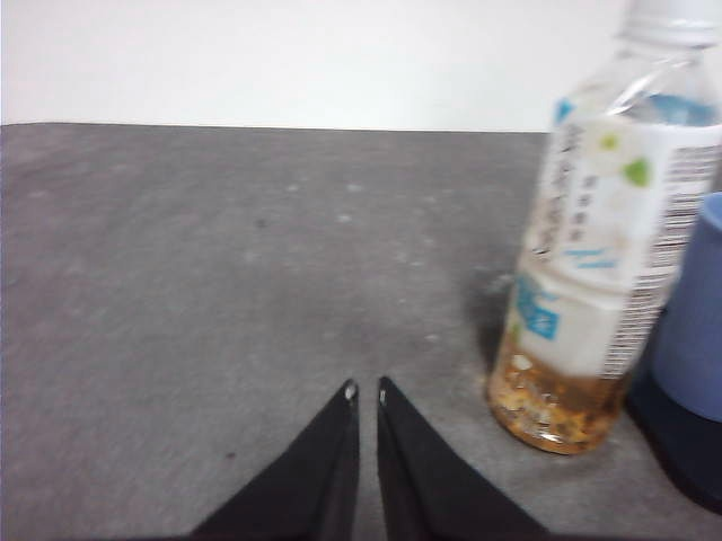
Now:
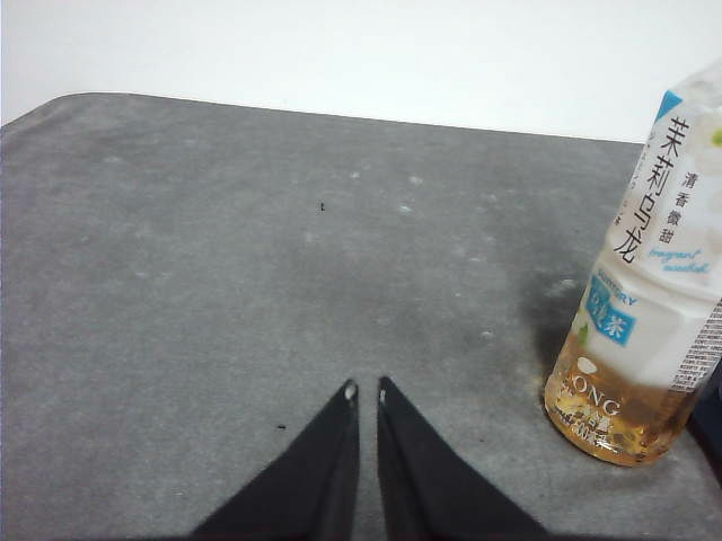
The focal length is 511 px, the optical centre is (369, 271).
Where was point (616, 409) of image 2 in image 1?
[554, 401]
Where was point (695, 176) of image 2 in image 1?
[596, 177]
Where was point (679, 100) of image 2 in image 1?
[574, 107]
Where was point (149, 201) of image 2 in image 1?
[78, 234]
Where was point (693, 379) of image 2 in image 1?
[620, 366]
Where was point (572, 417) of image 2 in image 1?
[516, 412]
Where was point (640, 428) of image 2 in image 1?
[579, 416]
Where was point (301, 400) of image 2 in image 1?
[250, 427]
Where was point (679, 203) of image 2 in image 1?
[584, 204]
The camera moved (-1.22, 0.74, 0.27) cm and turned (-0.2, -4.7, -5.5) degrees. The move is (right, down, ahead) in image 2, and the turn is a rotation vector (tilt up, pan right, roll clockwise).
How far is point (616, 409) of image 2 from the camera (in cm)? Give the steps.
Match in image 1: (554, 401)
Lens distortion: small
With the camera's turn undone = (554, 401) rotated by (0.2, 4.7, 5.5) degrees = (589, 423)
Parallax in x = 589 − 616 = -27 px
Pixels from centre = 589 − 369 = 220 px
Depth = (focal length × move right − pixels from centre × move ahead) ÷ parallax = (511 × (-1.22) − 220 × 0.27) ÷ (-27) = (-623.42 − 59.4) ÷ (-27) = -682.82 ÷ (-27) = 25.3 cm
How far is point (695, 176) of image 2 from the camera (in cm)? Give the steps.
Match in image 1: (596, 177)
Lens distortion: small
With the camera's turn undone = (596, 177) rotated by (0.2, 4.7, 5.5) degrees = (657, 196)
Parallax in x = 657 − 695 = -38 px
Pixels from centre = 657 − 369 = 288 px
Depth = (focal length × move right − pixels from centre × move ahead) ÷ parallax = (511 × (-1.22) − 288 × 0.27) ÷ (-38) = (-623.42 − 77.76) ÷ (-38) = -701.18 ÷ (-38) = 18.5 cm
